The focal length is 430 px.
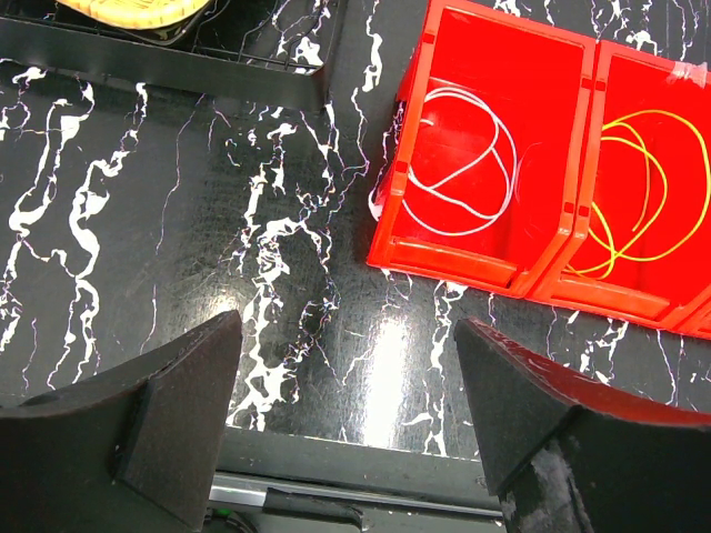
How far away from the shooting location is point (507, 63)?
1.031ft

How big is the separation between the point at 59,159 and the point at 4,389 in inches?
6.58

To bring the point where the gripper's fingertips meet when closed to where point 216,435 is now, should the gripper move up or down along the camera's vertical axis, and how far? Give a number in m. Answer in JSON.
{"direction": "down", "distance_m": 0.027}

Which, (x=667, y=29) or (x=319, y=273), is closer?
(x=319, y=273)

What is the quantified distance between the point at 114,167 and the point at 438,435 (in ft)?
1.040

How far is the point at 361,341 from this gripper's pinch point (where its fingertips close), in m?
0.184

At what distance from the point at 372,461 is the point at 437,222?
0.192 meters

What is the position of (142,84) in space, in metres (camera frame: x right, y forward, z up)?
(-0.165, 0.330, 0.143)

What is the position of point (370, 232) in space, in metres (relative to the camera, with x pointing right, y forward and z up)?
(0.010, 0.340, 0.030)

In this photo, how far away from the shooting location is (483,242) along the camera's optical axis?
34.5 cm

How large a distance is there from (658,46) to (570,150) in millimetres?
216

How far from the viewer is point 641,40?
0.390m

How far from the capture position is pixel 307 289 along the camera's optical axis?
1.079ft

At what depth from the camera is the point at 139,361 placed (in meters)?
0.096

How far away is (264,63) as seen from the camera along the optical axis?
1.129ft

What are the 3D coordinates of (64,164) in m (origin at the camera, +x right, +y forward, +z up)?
(-0.216, 0.316, 0.078)

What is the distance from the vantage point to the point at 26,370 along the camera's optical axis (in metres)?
0.299

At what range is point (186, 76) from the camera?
0.299 metres

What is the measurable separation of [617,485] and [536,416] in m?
0.026

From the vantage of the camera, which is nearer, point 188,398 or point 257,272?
point 188,398

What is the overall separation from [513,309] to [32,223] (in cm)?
36.8

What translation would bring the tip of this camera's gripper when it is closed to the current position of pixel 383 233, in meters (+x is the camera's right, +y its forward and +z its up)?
(0.019, 0.137, 0.044)

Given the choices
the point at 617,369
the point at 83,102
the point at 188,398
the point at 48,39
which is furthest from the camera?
the point at 617,369

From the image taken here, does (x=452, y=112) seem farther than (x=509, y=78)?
Yes

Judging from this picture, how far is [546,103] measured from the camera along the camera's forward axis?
0.316 meters

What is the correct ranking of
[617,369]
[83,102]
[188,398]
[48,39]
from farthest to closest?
[617,369] → [83,102] → [48,39] → [188,398]

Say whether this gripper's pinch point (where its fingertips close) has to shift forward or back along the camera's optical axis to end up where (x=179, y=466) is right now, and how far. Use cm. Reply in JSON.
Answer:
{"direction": "back", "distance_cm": 5.6}
